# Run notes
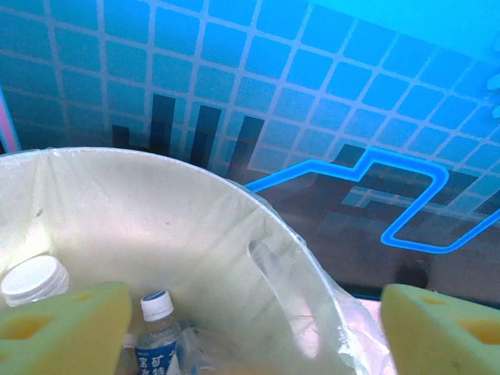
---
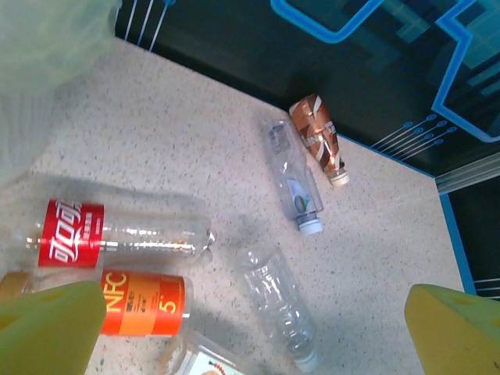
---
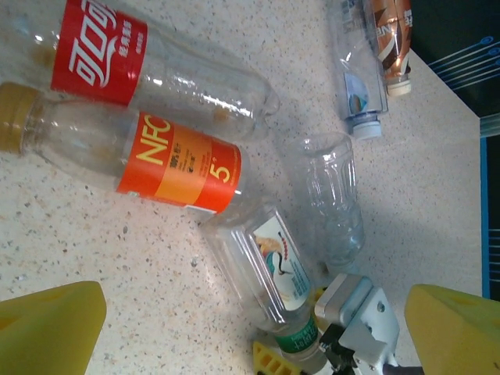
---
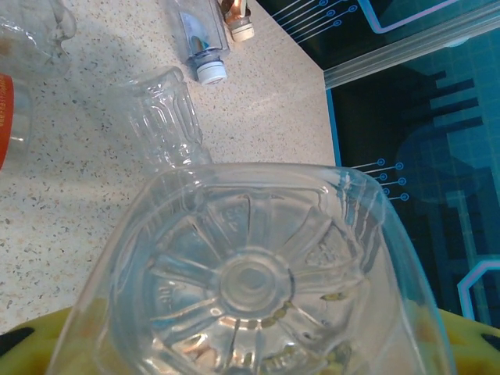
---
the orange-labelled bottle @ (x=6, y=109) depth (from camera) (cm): 15.1
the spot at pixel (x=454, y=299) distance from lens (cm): 61.5
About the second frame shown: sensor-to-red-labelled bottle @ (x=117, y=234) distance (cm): 28.2
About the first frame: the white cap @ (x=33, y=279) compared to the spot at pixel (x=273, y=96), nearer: white cap @ (x=33, y=279)
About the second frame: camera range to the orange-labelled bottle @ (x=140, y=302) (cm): 26.7
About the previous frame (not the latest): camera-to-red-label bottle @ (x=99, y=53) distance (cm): 17.5
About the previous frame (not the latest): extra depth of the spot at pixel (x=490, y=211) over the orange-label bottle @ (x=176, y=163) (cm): 49.4
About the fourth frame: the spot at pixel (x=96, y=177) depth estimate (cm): 24.7
